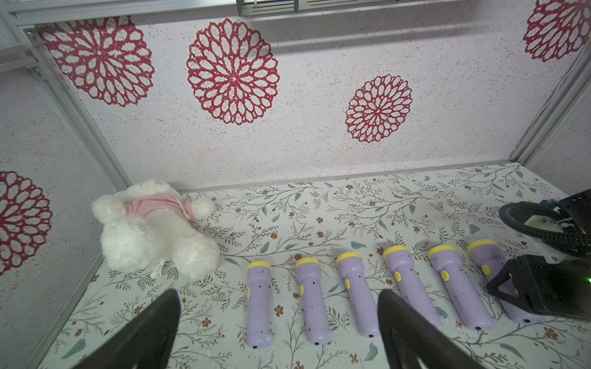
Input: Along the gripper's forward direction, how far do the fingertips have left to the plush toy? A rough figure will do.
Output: 18cm
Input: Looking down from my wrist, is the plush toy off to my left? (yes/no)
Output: Yes
